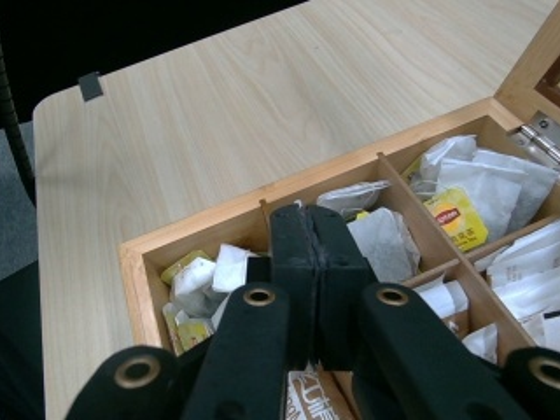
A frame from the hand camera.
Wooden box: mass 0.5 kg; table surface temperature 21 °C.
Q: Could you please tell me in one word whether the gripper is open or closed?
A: Closed
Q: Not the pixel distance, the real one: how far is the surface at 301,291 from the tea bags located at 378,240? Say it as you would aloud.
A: twelve centimetres
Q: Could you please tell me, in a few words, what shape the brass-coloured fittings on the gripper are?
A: Round, like rings
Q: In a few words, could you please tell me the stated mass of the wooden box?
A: 0.5 kg
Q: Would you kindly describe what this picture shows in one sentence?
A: A black robotic gripper is positioned over an open wooden box with compartments holding tea bags and packets, on a light wood-grain table.
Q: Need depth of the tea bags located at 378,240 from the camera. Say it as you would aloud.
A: nineteen centimetres
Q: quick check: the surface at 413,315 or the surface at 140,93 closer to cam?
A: the surface at 413,315
